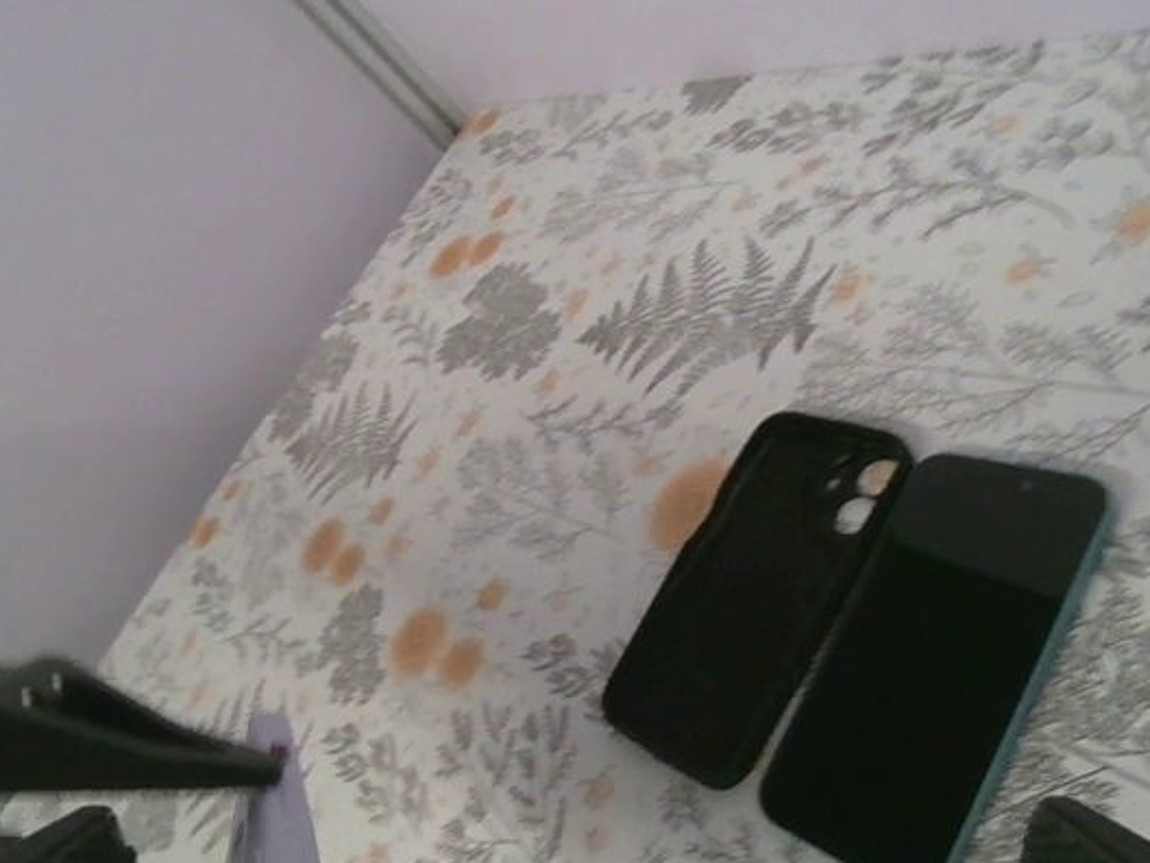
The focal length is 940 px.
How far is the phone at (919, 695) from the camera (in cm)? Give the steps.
Real size ≈ 14.5 cm
Endpoints: (843, 861), (1024, 467)
Apparent size = √((1024 - 843)² + (861 - 467)²) = 434 px
Depth = focal length × real size / apparent size = 940 × 14.5 / 434 = 31.4 cm
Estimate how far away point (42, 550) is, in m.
0.757
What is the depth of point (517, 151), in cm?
71.0
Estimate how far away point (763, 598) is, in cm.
36.7
